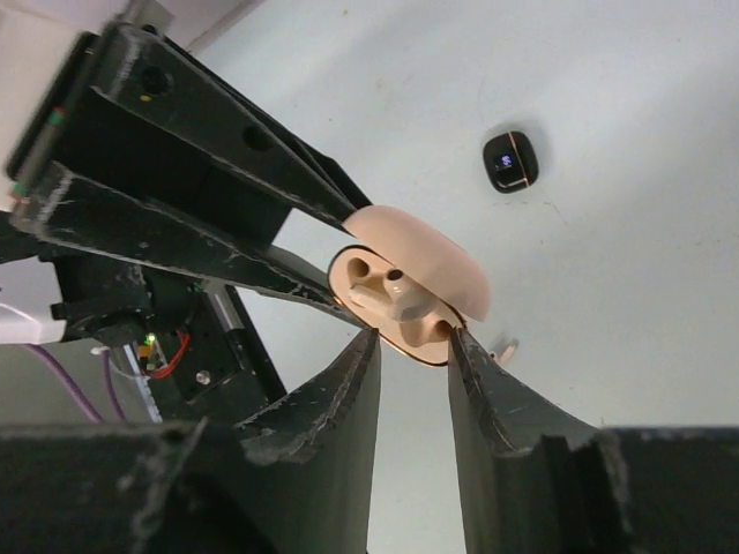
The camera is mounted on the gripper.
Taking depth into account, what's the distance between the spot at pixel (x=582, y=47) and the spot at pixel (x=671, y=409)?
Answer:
around 328 mm
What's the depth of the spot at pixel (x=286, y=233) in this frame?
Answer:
around 520 mm
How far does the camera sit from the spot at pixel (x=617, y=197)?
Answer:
around 413 mm
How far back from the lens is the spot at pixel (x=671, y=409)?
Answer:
around 380 mm
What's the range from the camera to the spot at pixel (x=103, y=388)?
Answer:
around 573 mm
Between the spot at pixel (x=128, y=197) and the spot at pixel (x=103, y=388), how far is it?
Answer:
around 494 mm
